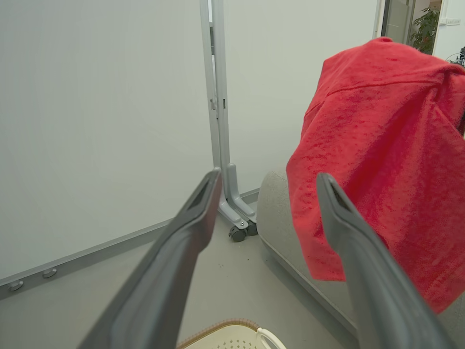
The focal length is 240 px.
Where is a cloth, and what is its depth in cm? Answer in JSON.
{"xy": [447, 214], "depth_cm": 16.1}
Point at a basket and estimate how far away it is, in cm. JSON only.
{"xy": [236, 333], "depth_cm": 45.9}
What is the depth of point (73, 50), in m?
0.573
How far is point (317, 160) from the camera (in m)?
0.196
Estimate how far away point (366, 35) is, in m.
1.263
